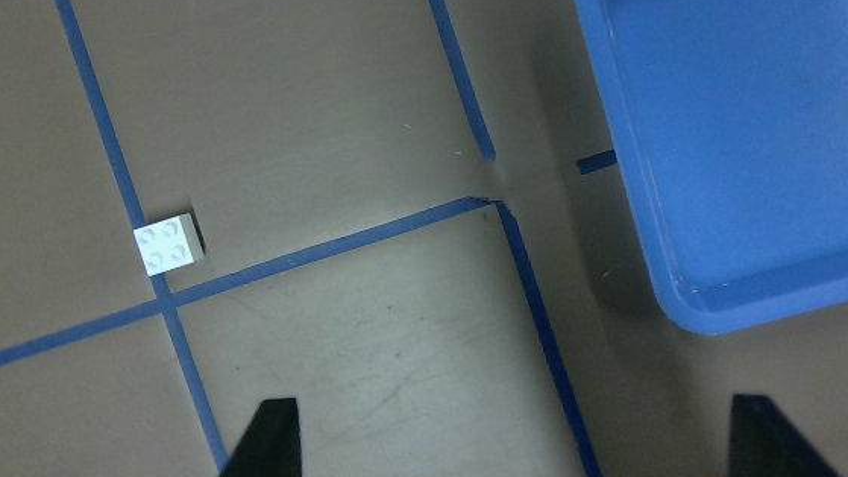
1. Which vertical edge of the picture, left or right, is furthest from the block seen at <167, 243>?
Right
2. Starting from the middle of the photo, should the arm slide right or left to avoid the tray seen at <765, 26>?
Left
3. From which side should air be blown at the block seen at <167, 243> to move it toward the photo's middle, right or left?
Left
